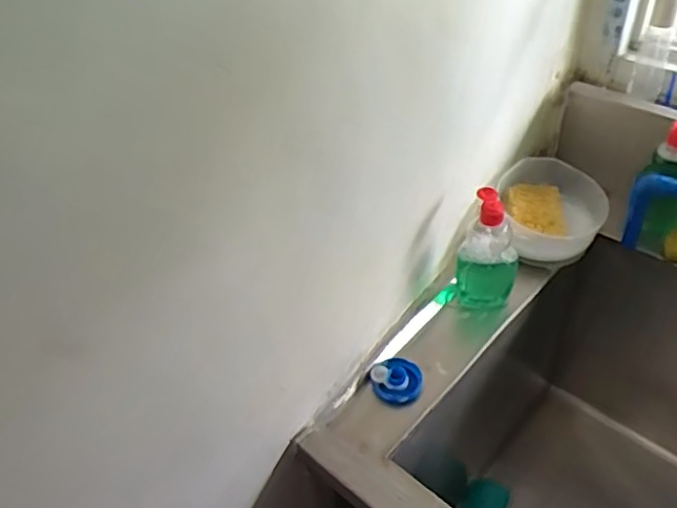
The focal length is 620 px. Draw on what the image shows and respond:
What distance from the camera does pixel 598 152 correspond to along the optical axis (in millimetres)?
865

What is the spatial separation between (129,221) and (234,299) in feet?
0.55

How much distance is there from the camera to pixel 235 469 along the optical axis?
597 mm

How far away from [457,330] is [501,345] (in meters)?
0.06

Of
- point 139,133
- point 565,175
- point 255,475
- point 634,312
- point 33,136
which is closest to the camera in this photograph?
point 33,136

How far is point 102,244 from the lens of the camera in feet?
1.09

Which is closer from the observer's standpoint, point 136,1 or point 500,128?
point 136,1

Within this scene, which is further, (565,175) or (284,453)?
(565,175)

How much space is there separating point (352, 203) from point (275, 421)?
0.23m

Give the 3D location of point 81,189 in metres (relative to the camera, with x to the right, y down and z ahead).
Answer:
(-0.118, -0.030, 0.281)

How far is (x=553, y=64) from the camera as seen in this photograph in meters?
0.86

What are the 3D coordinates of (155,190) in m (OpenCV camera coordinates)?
(-0.108, -0.037, 0.364)

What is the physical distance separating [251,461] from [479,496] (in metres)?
0.47

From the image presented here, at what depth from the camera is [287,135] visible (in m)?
0.50

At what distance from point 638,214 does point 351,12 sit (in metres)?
0.49

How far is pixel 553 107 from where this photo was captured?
35.29 inches

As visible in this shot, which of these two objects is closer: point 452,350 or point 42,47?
point 42,47

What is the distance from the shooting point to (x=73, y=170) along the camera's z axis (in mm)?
264

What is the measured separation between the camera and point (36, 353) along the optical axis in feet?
1.12

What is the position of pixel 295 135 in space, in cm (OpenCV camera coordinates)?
(-3.5, -9.6, 50.3)

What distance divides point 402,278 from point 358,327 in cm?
9.0

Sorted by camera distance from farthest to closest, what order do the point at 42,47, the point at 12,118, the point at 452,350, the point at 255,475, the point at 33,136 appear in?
the point at 452,350 > the point at 255,475 > the point at 42,47 > the point at 33,136 > the point at 12,118

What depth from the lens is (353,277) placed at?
63.5 cm
